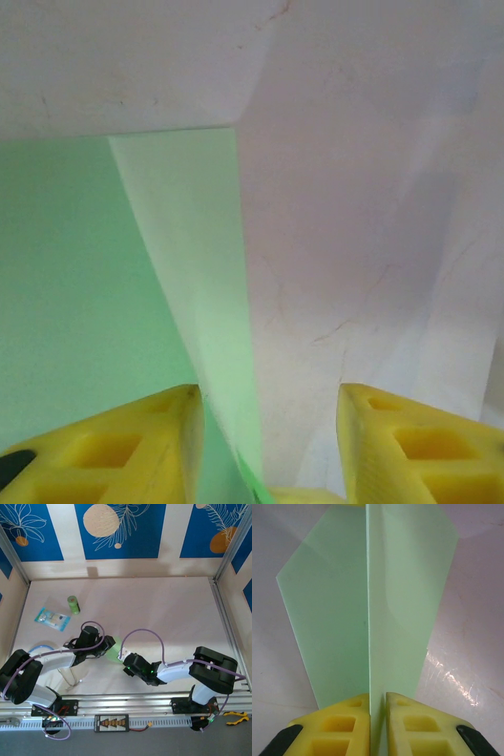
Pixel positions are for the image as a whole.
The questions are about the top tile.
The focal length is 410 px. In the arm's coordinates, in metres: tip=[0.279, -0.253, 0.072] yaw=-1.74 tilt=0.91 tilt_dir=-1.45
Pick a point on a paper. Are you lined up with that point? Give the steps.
Paper: pixel (53, 294)
Going straight down, the gripper lands at: (130, 341)
Error right in the image ~ -0.021 m
Error up in the image ~ 0.021 m
Image right, in the arm's axes = (cos(yaw), sin(yaw)) = (cos(-1.74), sin(-1.74)) = (-0.168, -0.986)
Image up, in the arm's axes = (-sin(yaw), cos(yaw)) = (0.986, -0.168)
Move = error right * image right + error up * image up = -0.021 * (-0.168, -0.986) + 0.021 * (0.986, -0.168) = (0.024, 0.017) m
Target = tip + move = (0.279, -0.253) + (0.024, 0.017) = (0.303, -0.236) m
Distance to move = sqrt(0.024**2 + 0.017**2) = 0.029 m
Lined up (within 0.02 m)? 0.029 >= 0.02, so no
